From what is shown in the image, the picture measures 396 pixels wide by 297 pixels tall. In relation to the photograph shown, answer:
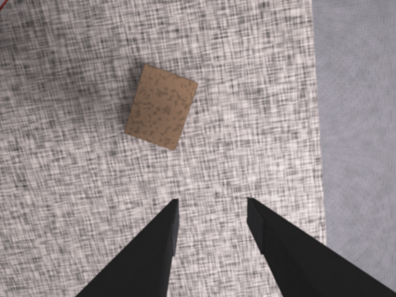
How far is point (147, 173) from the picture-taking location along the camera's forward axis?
0.25 m

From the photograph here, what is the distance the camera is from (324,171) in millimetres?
1166

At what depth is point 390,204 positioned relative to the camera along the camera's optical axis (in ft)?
3.91

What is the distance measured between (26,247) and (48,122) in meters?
0.15

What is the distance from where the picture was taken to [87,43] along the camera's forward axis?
226 millimetres

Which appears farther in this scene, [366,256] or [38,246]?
[366,256]

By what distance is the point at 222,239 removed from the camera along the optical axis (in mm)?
263

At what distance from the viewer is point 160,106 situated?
0.695 ft

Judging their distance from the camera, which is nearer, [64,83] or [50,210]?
[64,83]

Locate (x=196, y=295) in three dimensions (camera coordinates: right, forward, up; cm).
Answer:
(-0.1, 27.7, -17.9)

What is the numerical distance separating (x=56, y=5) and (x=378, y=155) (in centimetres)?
141.1

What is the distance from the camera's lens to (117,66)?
0.23m

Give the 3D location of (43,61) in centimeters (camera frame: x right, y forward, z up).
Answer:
(-15.6, 23.0, 8.8)

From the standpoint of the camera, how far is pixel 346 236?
1231 mm

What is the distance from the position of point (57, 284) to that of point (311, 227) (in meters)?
0.31

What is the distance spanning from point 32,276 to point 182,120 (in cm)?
26.6

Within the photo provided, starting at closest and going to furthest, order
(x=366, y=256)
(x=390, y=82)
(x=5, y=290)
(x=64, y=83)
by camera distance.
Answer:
(x=64, y=83)
(x=5, y=290)
(x=390, y=82)
(x=366, y=256)
